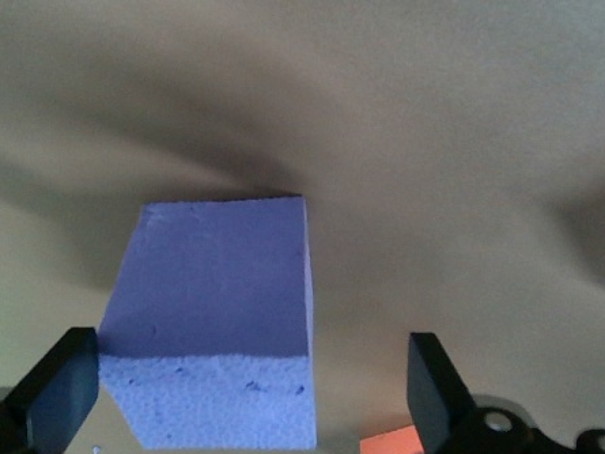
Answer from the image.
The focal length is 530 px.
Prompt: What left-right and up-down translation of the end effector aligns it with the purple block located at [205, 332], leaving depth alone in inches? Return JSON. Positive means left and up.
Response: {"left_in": 0.5, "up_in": 0.6}

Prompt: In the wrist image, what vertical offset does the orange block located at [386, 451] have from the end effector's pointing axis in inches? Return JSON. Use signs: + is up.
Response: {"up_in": -4.7}

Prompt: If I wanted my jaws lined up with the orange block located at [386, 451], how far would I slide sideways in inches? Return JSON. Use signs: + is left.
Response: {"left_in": -2.7}

